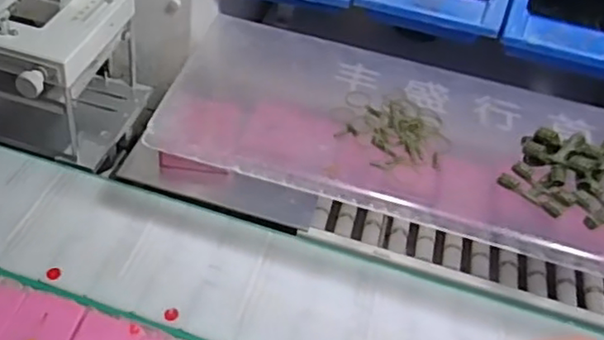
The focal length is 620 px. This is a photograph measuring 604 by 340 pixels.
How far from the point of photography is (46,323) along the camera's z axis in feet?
1.34

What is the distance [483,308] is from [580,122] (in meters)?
0.17

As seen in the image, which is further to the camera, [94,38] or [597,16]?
[597,16]

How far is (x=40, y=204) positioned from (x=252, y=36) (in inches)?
9.17

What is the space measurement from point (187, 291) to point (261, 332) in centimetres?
6.4

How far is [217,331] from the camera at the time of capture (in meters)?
0.45

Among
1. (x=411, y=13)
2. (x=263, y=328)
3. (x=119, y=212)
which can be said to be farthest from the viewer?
(x=411, y=13)

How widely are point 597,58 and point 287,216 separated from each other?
0.28 metres

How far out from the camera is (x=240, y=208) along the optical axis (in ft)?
1.83

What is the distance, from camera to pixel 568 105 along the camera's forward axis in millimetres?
548

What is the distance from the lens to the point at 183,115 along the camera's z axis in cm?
46.9

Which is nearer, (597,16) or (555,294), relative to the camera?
(555,294)

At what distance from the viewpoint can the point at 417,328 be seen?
0.48 metres

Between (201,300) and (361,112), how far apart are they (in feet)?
0.62

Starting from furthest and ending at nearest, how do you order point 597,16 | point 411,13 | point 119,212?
point 597,16 → point 411,13 → point 119,212

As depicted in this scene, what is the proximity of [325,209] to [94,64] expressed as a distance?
0.24 meters

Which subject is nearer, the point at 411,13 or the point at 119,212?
the point at 119,212

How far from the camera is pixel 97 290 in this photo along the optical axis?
0.45 metres

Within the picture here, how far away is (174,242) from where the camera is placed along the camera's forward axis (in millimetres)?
495

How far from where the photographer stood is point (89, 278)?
1.492ft

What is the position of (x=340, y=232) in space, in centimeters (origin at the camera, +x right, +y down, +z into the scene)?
(3.0, 5.5, 55.4)

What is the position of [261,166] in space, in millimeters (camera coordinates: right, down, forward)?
(-32, -2, 450)

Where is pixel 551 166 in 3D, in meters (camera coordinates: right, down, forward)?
(0.175, -0.002, 0.469)
